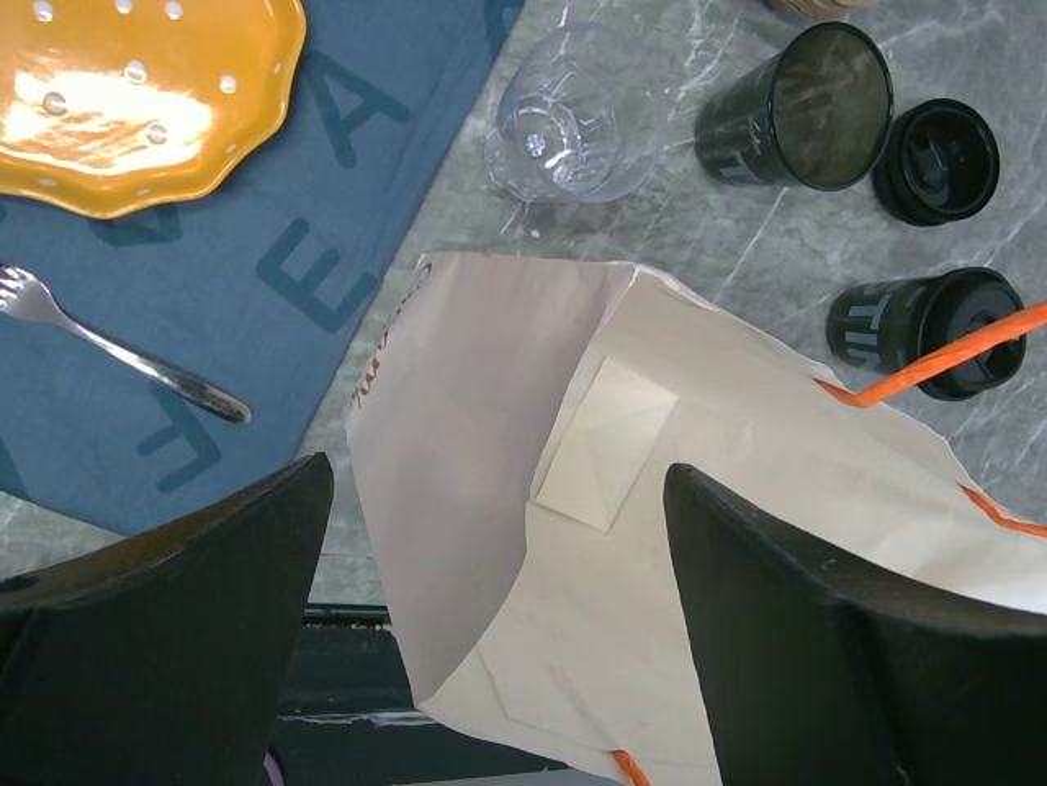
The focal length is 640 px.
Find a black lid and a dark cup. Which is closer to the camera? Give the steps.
Black lid: pixel (936, 176), depth ≈ 48.2 cm
Dark cup: pixel (805, 121), depth ≈ 41.5 cm
Comparison: 41.5 < 48.2
Closer: dark cup
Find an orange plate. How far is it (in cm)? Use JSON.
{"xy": [136, 99], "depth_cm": 31.5}
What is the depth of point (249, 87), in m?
0.33
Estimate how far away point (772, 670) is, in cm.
8.6
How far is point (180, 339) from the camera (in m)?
0.35
